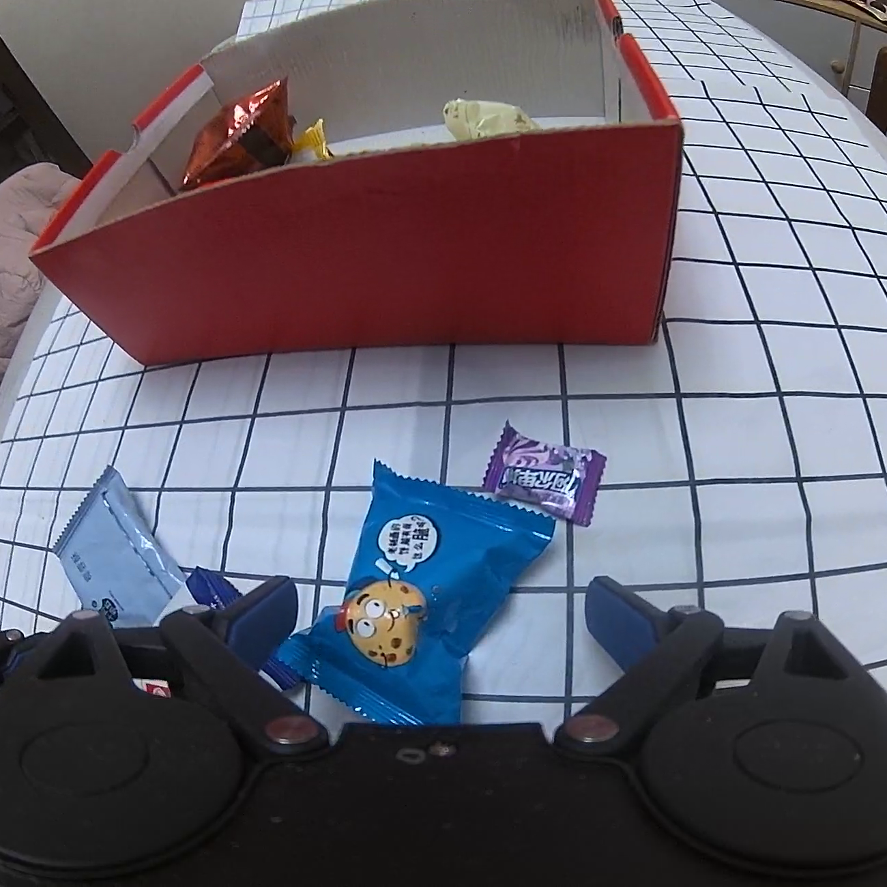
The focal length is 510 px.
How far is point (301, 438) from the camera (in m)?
0.217
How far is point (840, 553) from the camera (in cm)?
14.8
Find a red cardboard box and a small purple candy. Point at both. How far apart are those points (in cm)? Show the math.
Red cardboard box: pixel (543, 235), depth ≈ 14.8 cm
Small purple candy: pixel (558, 478), depth ≈ 17.7 cm
Gap in the image plane ≈ 7.8 cm
Depth gap = 17.7 - 14.8 = 2.9 cm
Total distance = √(gap in the image plane² + depth gap²) = √(7.8² + 2.9²) = 8.3 cm
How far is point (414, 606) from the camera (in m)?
0.142
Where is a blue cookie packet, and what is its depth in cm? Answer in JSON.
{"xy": [441, 555], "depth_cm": 15.3}
